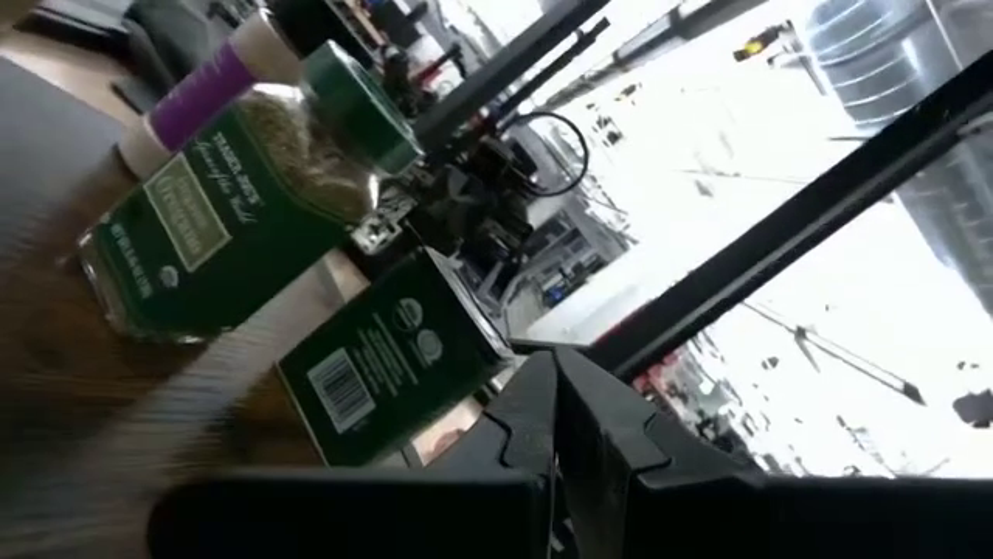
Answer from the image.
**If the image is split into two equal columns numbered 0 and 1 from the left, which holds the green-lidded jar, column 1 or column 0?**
Column 0

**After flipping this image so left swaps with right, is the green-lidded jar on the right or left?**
Right

